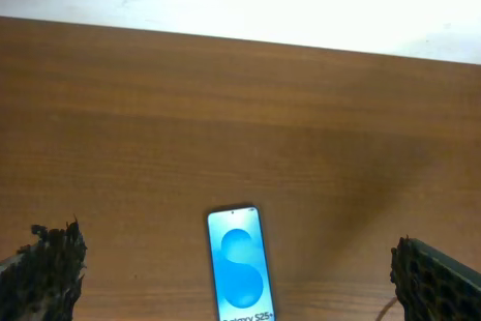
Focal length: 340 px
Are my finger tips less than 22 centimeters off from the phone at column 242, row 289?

no

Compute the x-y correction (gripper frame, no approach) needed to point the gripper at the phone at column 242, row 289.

left 0.3 centimeters, then down 31.2 centimeters

